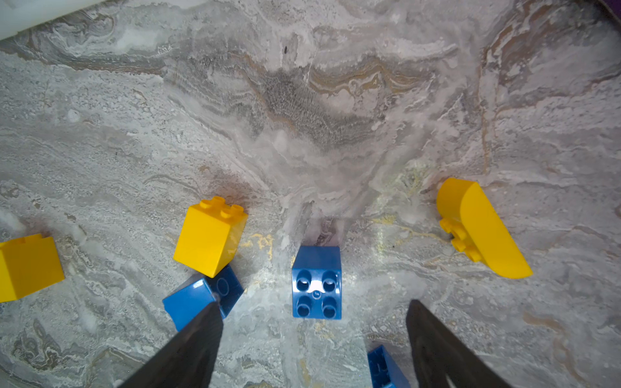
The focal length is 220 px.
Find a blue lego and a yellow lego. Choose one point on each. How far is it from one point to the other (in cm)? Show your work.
Blue lego: at (315, 271), depth ~ 13.7 cm
Yellow lego: at (471, 220), depth ~ 13.1 cm
Offset across the image ~ 9.8 cm
Depth offset = 13.7 - 13.1 = 0.6 cm
Distance = sqrt(offset across the image**2 + depth offset**2) = sqrt(9.8**2 + 0.6**2) = 9.8 cm
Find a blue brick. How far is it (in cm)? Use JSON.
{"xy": [386, 375], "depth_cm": 15.6}
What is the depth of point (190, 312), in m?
0.155
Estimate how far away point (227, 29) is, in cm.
16.3
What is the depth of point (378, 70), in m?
0.156
